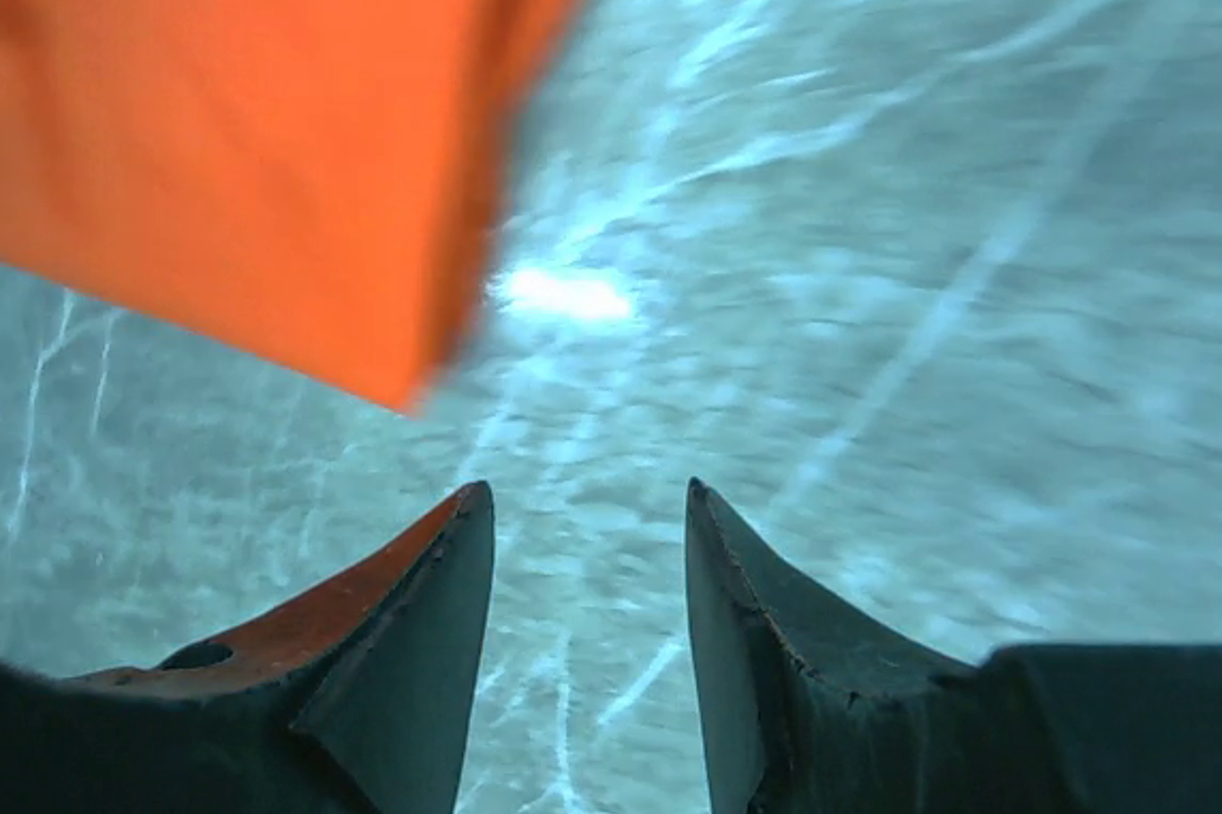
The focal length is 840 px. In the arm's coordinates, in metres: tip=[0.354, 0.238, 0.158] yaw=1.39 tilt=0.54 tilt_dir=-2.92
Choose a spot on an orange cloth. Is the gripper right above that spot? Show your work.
Orange cloth: at (216, 110)
Spot straight below the gripper: (703, 298)
Error right in the image ≈ -0.158 m
Error up in the image ≈ 0.060 m
Image right, in the arm's axes = (cos(yaw), sin(yaw)) = (cos(1.39), sin(1.39)) = (0.180, 0.984)
Image up, in the arm's axes = (-sin(yaw), cos(yaw)) = (-0.984, 0.180)
Move = error right × image right + error up × image up = -0.158 × (0.180, 0.984) + 0.060 × (-0.984, 0.180) = (-0.087, -0.145) m
New position = tip + move = (0.354, 0.238) + (-0.087, -0.145) = (0.267, 0.093) m
Distance to move = √((-0.087)² + (-0.145)²) = 0.169 m
Lined up (within 0.02 m)? 0.169 ≥ 0.02, so no
